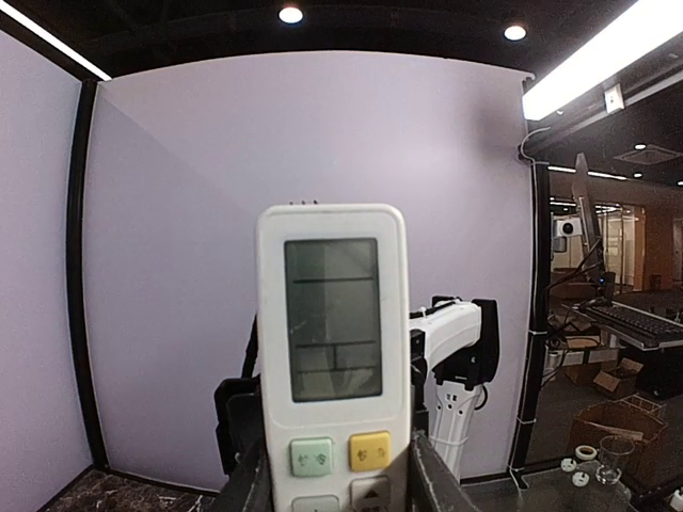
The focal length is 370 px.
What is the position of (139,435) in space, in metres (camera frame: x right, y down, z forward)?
(-0.466, 0.430, 0.728)

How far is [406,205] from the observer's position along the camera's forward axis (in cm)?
68.6

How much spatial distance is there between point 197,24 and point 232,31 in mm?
271

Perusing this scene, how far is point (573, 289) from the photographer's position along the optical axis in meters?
0.657

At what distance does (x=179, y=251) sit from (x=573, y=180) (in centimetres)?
82.9

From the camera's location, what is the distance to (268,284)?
0.079m

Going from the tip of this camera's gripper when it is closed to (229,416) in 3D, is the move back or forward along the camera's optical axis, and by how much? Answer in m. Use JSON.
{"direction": "forward", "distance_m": 0.064}

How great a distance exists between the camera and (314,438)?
0.076 metres

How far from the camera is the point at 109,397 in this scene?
2.387 feet

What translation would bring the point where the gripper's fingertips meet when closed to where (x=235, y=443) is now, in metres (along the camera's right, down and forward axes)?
(-0.049, 0.036, 0.065)

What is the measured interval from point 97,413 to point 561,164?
1.212m

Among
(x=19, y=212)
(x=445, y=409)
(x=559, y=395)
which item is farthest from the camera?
(x=559, y=395)

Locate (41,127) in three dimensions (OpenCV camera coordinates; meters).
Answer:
(-0.614, -0.274, 0.568)

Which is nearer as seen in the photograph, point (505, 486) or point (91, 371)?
point (505, 486)

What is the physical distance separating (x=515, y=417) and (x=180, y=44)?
3.164 meters

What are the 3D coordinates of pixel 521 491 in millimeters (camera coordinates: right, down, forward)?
(416, 514, 618)

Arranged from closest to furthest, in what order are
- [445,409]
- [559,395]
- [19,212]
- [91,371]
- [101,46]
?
[445,409] → [19,212] → [91,371] → [101,46] → [559,395]

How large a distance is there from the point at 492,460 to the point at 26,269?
1.091m

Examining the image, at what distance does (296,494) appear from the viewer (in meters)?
0.075

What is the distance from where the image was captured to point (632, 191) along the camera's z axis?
310.1 cm

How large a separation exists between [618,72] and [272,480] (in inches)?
19.93

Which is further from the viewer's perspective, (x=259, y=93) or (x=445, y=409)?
(x=259, y=93)

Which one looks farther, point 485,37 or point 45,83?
point 485,37

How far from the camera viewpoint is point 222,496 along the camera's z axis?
62mm

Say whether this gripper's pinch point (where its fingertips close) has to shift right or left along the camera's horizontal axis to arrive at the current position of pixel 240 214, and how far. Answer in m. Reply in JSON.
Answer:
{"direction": "left", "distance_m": 0.182}

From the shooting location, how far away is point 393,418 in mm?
78

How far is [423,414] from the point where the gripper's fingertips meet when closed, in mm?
110
